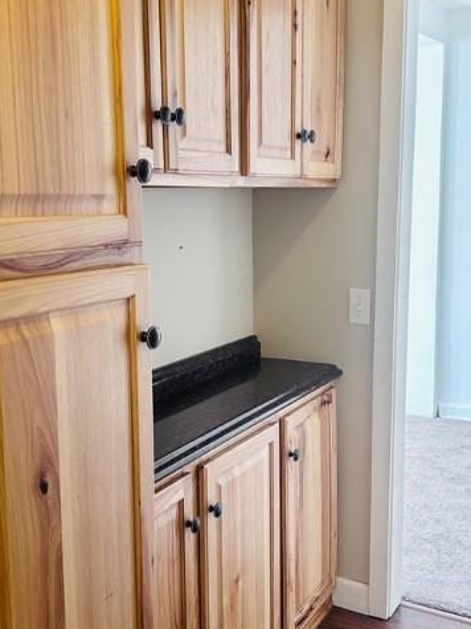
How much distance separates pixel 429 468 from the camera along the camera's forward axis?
4.02 meters

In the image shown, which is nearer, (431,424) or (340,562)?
(340,562)

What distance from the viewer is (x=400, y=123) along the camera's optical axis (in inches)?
95.7

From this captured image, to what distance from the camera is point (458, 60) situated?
15.1 feet

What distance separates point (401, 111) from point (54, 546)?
1829 millimetres

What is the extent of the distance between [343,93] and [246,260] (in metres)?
0.67

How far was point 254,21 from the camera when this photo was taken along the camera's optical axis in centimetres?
194

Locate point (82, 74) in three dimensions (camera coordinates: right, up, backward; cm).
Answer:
(-23, 36, -114)

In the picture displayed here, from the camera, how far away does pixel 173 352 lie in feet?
7.50

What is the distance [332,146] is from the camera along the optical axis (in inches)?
96.9

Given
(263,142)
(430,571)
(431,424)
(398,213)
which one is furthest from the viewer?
(431,424)

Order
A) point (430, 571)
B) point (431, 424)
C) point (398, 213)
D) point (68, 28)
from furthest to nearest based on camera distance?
point (431, 424) > point (430, 571) > point (398, 213) > point (68, 28)

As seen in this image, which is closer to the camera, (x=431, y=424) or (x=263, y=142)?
(x=263, y=142)

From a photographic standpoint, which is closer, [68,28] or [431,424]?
[68,28]

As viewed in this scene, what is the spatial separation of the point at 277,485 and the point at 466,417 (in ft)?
9.78

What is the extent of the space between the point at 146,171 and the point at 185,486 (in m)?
0.78

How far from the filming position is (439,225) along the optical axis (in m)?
4.73

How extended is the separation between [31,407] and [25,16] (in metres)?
0.54

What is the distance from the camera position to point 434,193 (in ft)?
15.4

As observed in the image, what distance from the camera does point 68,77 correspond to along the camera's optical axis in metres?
1.11

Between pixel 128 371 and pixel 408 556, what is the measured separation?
2185mm

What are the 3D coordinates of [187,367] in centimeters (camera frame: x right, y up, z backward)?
(-15, -16, -230)

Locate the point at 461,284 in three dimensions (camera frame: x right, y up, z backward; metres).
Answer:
(1.44, 0.19, -4.76)
